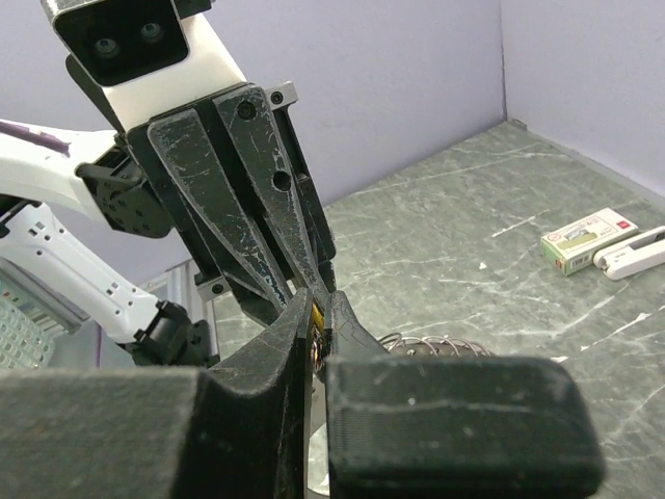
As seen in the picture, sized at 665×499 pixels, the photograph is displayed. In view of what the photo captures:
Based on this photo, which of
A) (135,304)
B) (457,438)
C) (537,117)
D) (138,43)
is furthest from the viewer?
(537,117)

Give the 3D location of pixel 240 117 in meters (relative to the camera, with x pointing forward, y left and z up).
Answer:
(0.169, 0.041, 0.053)

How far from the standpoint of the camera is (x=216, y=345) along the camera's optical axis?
0.677m

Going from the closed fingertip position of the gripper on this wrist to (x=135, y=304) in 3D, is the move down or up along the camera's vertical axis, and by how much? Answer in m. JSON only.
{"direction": "down", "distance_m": 0.057}

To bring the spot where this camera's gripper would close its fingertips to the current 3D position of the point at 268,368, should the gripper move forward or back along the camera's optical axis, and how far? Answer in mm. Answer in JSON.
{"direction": "back", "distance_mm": 73}

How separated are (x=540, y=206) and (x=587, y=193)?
76 millimetres

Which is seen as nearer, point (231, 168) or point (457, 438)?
point (457, 438)

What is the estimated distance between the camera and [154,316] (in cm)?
54.2

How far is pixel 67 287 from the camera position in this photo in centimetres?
46.8

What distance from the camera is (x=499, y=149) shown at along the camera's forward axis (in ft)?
2.700

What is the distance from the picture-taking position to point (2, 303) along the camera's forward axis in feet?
2.354

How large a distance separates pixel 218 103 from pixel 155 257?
75.8 centimetres

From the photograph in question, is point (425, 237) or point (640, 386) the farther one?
point (425, 237)

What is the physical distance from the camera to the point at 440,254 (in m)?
0.670

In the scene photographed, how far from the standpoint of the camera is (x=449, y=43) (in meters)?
0.778

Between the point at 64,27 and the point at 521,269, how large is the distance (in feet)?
1.958

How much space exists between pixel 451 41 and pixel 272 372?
84.7cm

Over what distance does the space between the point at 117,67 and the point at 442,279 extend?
1.798 ft

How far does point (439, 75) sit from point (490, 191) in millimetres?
262

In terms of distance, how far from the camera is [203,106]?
0.549 ft

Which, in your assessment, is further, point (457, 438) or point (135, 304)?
point (135, 304)

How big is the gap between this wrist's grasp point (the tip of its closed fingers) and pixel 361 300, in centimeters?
50.7

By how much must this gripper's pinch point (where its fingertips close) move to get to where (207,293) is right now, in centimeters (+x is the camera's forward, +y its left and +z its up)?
(6.7, 6.7, -0.8)

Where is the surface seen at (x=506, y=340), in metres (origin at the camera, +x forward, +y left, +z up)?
(0.528, -0.216, -0.122)

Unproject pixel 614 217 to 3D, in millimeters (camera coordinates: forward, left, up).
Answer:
(570, -387, 41)

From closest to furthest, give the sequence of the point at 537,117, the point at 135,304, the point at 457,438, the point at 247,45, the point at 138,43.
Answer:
the point at 457,438 < the point at 138,43 < the point at 135,304 < the point at 247,45 < the point at 537,117

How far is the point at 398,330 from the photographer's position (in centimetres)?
59.1
